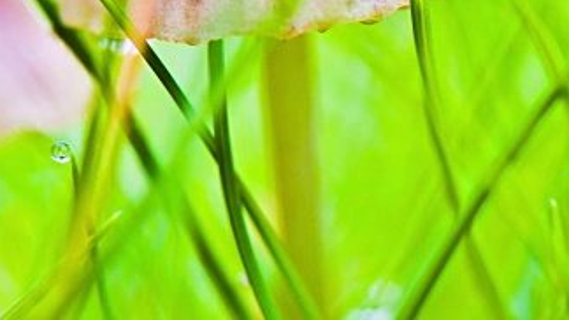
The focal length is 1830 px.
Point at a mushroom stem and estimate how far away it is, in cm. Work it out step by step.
Location: (295, 152)
Edges: (285, 43), (320, 306)
Apparent size = √((320 − 285)² + (306 − 43)²) = 265 px
Real size ≈ 1.4 cm
Distance from the camera = focal length × real size ÷ apparent size = 1830 × 1.4 ÷ 265 = 9.7 cm
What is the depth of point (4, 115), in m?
0.095
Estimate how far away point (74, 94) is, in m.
0.100
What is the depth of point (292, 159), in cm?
9.5
